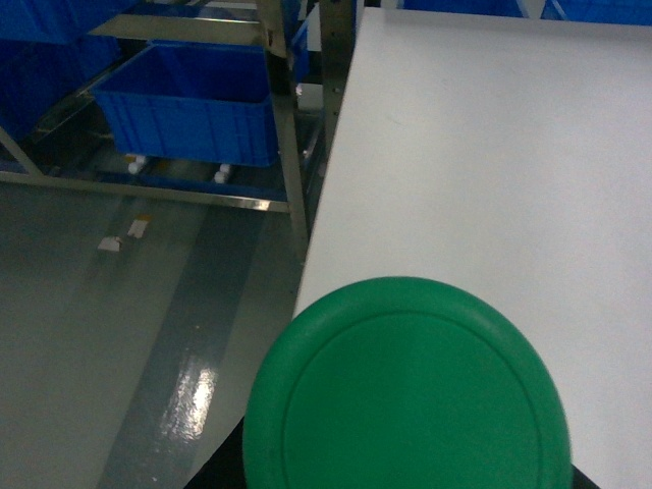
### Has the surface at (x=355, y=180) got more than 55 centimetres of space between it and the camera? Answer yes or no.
no

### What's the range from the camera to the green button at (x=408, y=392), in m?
0.068 metres

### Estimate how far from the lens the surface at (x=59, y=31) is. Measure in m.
0.488 metres

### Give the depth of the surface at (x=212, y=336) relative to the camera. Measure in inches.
42.4 inches

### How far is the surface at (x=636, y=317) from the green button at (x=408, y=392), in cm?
26.2 centimetres

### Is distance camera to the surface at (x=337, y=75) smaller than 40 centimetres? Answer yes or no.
no

